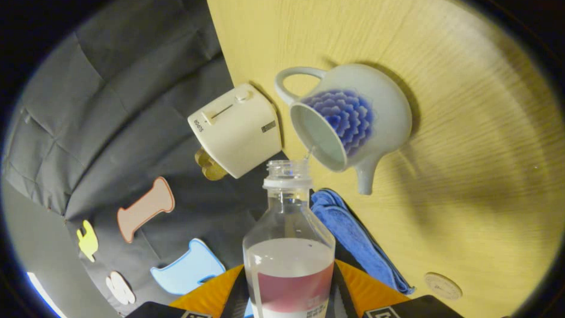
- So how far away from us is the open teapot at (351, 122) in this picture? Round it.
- It's 10 centimetres away.
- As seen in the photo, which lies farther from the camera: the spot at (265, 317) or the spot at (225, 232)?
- It would be the spot at (225, 232).
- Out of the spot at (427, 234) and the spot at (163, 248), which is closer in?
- The nearer one is the spot at (427, 234).
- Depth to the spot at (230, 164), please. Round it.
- 42 centimetres, roughly.
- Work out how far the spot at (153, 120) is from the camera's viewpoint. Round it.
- Its depth is about 57 centimetres.
